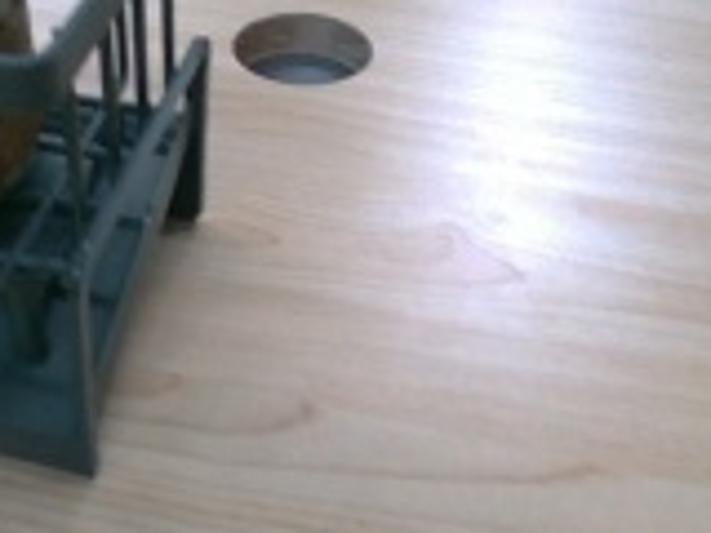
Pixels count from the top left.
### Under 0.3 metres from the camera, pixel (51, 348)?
Yes

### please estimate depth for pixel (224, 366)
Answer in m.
0.24

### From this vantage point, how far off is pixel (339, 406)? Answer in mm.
234

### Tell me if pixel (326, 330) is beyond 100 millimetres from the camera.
Yes

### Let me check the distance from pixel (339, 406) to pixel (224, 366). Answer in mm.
31

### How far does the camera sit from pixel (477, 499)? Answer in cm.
22

